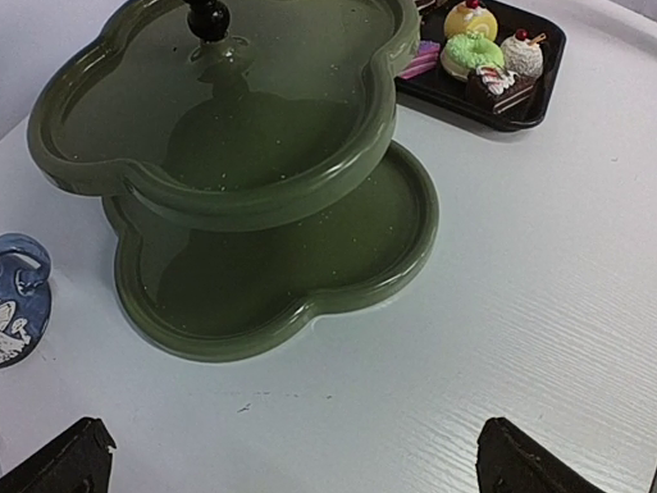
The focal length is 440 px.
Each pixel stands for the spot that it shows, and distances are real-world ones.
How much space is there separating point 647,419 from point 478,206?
0.212 m

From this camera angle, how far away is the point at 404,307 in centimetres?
29.2

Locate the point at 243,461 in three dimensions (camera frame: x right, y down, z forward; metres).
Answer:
(-0.049, 0.131, 0.239)

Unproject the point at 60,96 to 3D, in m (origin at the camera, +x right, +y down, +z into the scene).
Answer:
(-0.166, -0.093, 0.224)

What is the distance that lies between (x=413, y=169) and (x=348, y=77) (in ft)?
0.454

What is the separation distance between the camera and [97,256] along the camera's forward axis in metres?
0.319

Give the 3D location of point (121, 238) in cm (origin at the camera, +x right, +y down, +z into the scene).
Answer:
(-16.2, -0.5, 31.5)

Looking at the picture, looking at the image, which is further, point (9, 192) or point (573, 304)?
point (9, 192)

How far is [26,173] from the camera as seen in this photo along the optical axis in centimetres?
37.2

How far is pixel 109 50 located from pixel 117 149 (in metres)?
0.103

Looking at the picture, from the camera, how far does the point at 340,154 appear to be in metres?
0.180

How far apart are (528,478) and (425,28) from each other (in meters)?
0.509

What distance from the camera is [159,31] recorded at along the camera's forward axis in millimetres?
254

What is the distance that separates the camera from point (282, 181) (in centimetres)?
17.9

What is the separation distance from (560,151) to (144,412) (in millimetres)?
407

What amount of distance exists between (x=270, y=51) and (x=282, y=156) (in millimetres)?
83

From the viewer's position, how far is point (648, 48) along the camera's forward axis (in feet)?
1.559

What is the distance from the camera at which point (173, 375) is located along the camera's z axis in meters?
0.269

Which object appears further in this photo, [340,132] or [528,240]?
[528,240]

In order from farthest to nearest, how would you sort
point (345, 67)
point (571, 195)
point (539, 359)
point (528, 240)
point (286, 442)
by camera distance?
point (571, 195) → point (528, 240) → point (539, 359) → point (286, 442) → point (345, 67)

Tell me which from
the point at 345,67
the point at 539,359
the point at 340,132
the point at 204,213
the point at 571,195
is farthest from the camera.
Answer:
the point at 571,195

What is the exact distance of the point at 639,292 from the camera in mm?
288

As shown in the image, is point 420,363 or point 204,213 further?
point 420,363
